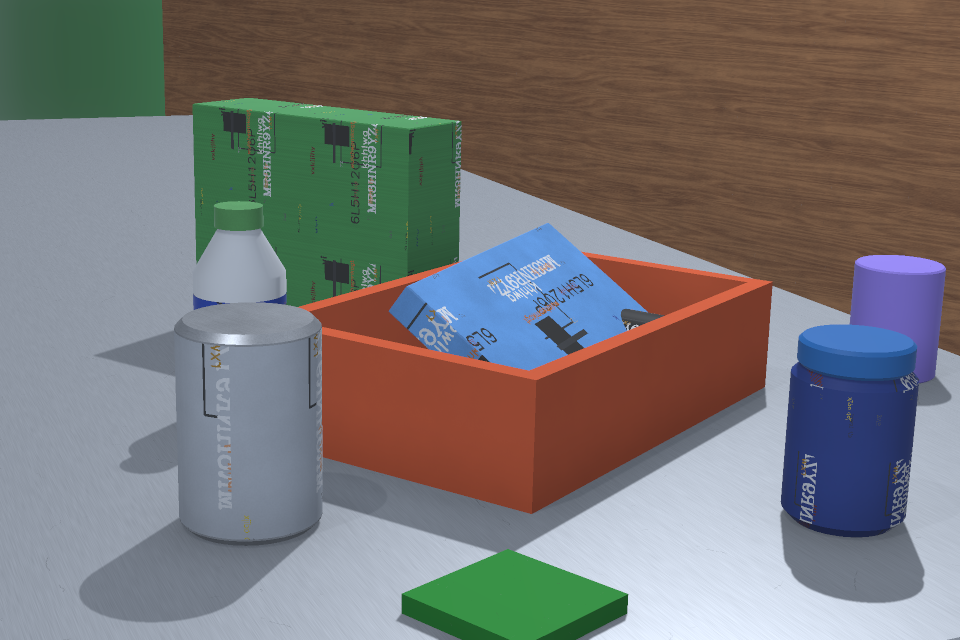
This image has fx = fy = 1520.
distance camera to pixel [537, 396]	31.6 inches
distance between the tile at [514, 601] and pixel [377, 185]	17.4 inches
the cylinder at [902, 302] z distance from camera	41.5 inches
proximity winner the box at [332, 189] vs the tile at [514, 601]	the tile
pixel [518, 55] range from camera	199.5 inches
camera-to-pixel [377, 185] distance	41.7 inches
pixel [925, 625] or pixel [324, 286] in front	pixel [925, 625]
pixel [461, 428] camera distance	32.8 inches
